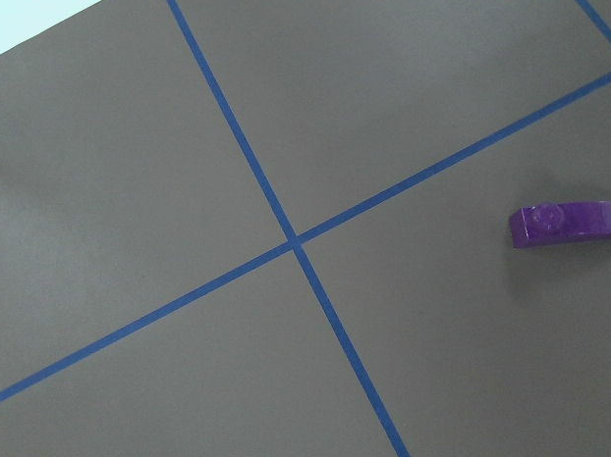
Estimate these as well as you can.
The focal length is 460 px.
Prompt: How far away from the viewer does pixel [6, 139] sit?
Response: 54.7 cm

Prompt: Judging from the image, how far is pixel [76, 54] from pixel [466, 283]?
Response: 52.8 cm

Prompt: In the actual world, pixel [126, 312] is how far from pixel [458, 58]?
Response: 44.9 cm

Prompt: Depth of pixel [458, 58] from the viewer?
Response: 50.1 cm

